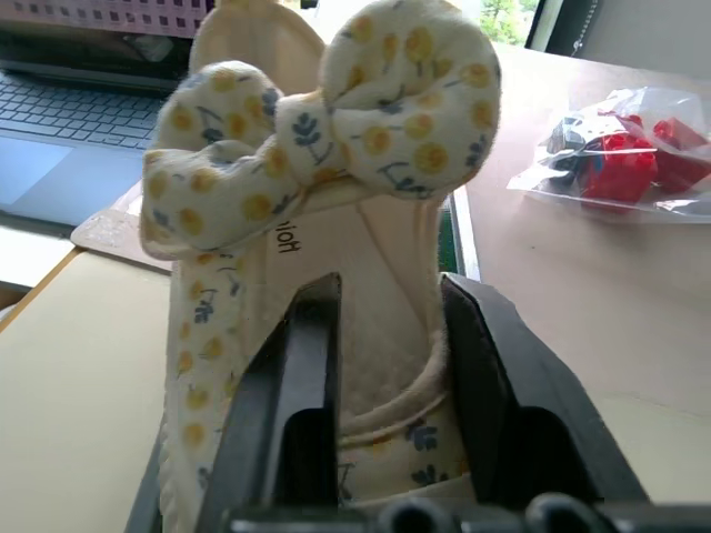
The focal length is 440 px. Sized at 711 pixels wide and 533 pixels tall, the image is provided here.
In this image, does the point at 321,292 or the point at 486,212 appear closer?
the point at 321,292

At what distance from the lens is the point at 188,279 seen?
0.106 m

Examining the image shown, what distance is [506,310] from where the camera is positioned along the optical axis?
0.251ft

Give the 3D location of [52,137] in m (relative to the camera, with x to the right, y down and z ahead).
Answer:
(-0.298, -0.130, 0.426)

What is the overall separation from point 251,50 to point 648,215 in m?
0.263

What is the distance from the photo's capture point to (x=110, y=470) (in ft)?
0.545

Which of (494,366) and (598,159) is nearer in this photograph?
(494,366)

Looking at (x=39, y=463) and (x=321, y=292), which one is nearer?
(x=321, y=292)

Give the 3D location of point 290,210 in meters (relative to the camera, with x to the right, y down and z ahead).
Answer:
(-0.013, -0.012, 0.088)

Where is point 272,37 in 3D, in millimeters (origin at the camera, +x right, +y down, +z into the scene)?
(-22, -63, 118)

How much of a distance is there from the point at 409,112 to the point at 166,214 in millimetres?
51

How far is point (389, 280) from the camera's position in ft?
0.319

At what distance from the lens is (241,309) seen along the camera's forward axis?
0.335 ft

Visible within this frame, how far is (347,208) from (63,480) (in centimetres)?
15.8

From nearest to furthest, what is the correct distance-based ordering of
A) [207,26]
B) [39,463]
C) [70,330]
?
[207,26]
[39,463]
[70,330]

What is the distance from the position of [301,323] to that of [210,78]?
58 millimetres

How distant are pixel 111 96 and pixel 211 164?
48.7 cm

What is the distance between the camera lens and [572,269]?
25.0 centimetres

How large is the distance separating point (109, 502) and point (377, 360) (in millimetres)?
130

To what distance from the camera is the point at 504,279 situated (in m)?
0.243

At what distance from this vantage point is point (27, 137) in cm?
42.5

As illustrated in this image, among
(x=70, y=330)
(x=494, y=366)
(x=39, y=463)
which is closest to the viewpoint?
(x=494, y=366)

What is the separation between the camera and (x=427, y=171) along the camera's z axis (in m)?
0.073
